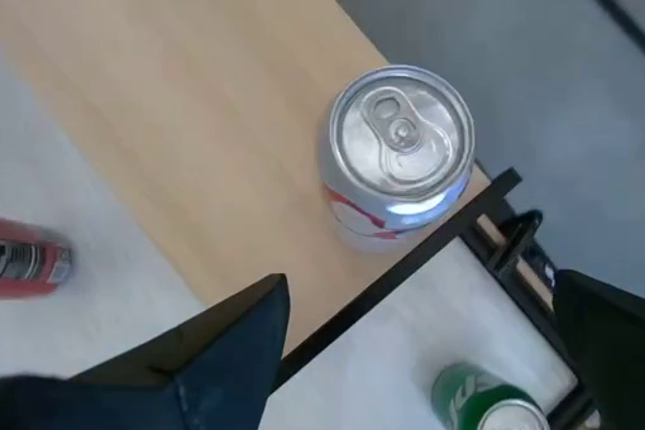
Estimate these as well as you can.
Operator: Work out how far the gripper fingertips are from the red can. A rough figure will do.
Robot: 35 centimetres.
